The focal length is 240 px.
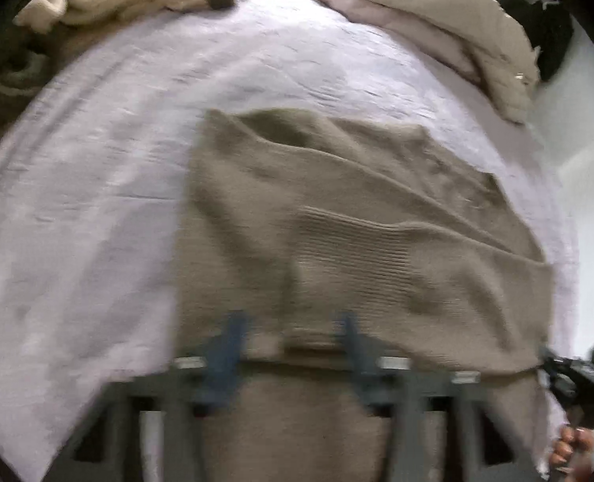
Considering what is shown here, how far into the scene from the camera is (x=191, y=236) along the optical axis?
12.9 centimetres

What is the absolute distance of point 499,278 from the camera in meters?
0.177

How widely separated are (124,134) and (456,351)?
11.68 inches

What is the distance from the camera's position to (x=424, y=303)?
0.463 feet

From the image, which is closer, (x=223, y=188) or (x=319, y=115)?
(x=223, y=188)

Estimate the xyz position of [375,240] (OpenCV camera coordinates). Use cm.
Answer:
(4.9, -0.1, 14.6)

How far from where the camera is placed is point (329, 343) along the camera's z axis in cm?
11.5

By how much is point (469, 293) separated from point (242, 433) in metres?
0.188

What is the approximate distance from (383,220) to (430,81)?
0.277m

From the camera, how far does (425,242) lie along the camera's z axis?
0.157 m

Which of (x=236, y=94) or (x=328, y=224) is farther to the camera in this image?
(x=236, y=94)

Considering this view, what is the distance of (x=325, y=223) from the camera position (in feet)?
0.461

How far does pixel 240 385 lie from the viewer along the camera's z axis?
0.105 meters

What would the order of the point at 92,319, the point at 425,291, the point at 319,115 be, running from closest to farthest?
the point at 92,319 → the point at 425,291 → the point at 319,115

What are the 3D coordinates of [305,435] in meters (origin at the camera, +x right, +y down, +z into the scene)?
(0.005, 0.103, 0.099)

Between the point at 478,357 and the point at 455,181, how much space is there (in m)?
0.159

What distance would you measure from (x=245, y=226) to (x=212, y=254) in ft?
0.078

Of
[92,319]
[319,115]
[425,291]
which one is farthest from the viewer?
[319,115]

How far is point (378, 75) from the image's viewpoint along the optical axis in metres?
0.221

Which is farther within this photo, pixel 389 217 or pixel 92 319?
pixel 389 217

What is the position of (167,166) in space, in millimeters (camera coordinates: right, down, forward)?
(-87, -51, 143)

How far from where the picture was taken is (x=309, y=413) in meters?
0.105

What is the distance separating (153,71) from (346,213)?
0.223 meters
